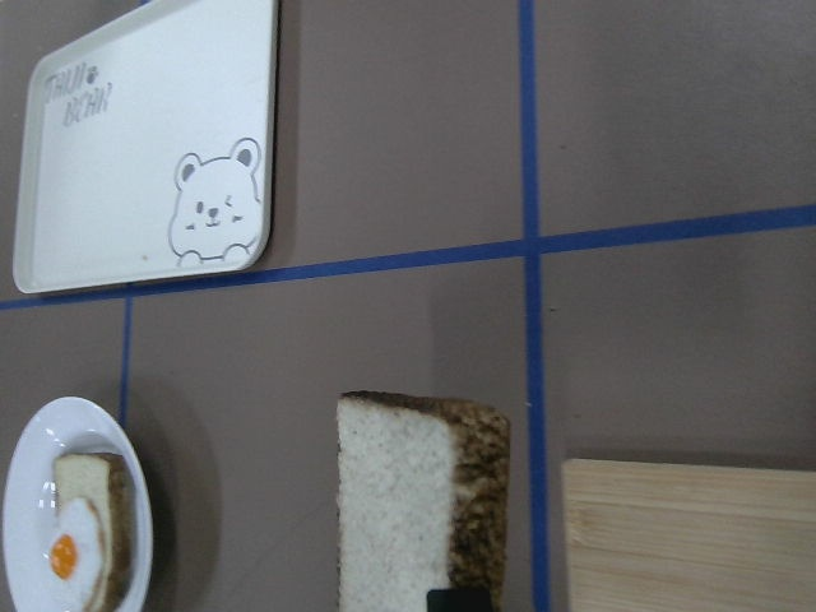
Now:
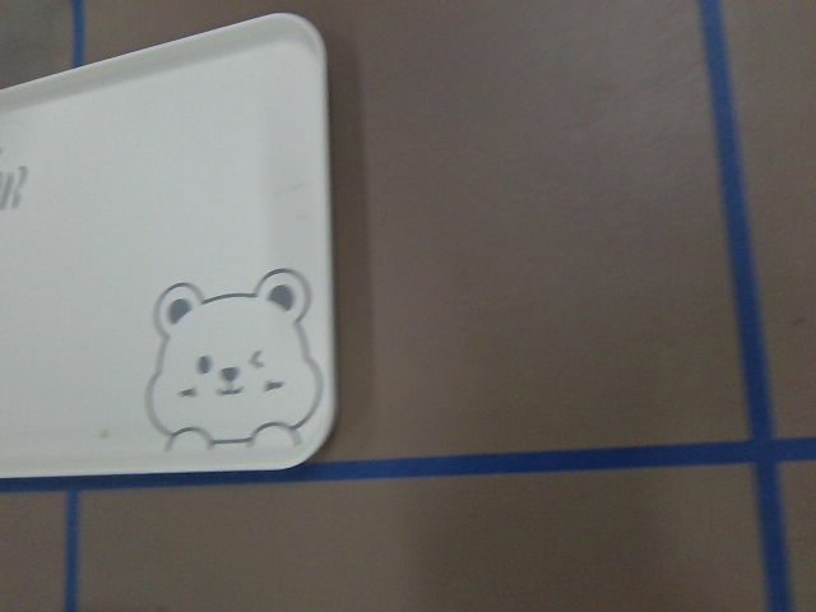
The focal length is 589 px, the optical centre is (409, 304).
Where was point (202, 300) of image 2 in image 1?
[200, 163]
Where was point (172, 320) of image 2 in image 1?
[184, 179]
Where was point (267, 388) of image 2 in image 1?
[233, 221]
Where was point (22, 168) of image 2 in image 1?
[109, 84]
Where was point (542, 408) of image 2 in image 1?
[394, 224]
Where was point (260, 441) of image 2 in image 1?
[228, 257]
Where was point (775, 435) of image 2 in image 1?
[539, 234]
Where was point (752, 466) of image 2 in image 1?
[523, 258]
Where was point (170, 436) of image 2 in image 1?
[179, 257]
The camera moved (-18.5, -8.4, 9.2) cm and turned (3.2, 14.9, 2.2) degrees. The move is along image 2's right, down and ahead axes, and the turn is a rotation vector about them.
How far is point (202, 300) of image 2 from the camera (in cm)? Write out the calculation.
Same point in image 1: (200, 163)
Lens distortion: small
Without the rotation = (200, 163) rotated by (-3.2, -14.9, -2.2) degrees = (4, 192)
Shift in x = 4 − 202 = -198 px
Pixels from centre = 4 − 409 = -405 px
Depth = (focal length × move right − pixels from centre × move ahead) / shift = (589 × (-18.5) − (-405) × 9.2) / (-198) = (-10896.5 − (-3726)) / (-198) = -7170.5 / (-198) = 36.2 cm
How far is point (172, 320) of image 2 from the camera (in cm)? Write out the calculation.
Same point in image 1: (184, 179)
Lens distortion: small
Without the rotation = (184, 179) rotated by (-3.2, -14.9, -2.2) degrees = (-17, 210)
Shift in x = -17 − 172 = -189 px
Pixels from centre = -17 − 409 = -426 px
Depth = (focal length × move right − pixels from centre × move ahead) / shift = (589 × (-18.5) − (-426) × 9.2) / (-189) = (-10896.5 − (-3919.2)) / (-189) = -6977.3 / (-189) = 36.9 cm
